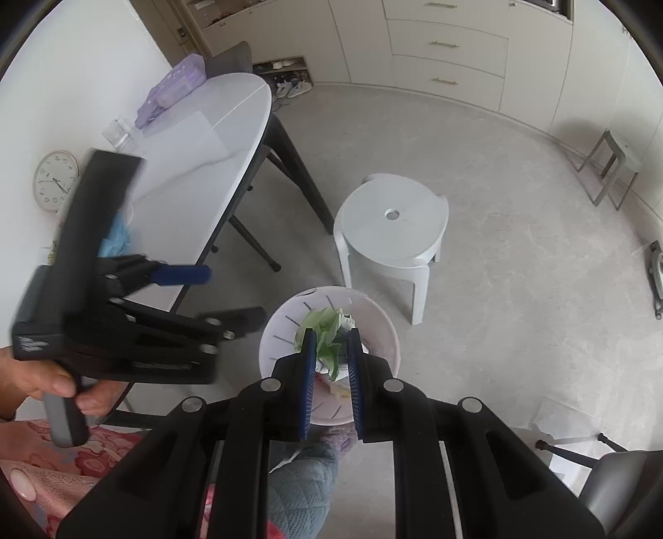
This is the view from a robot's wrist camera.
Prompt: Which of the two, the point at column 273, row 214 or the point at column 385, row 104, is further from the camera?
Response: point at column 385, row 104

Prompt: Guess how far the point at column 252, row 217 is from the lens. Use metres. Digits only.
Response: 1.32

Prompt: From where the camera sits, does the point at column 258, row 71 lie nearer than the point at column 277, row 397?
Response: No.

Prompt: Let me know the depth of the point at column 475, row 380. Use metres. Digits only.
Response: 0.76

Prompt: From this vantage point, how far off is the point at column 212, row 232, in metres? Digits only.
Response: 0.30

